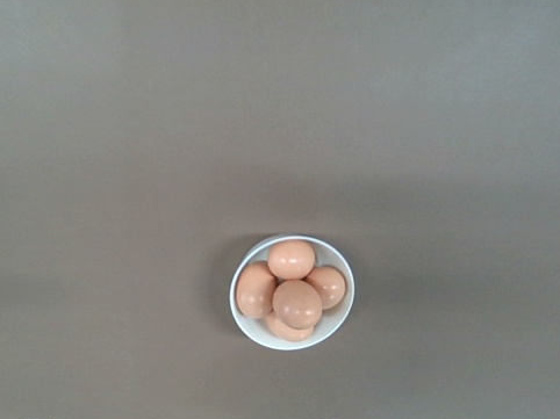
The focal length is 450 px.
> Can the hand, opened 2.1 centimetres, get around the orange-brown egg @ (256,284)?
no
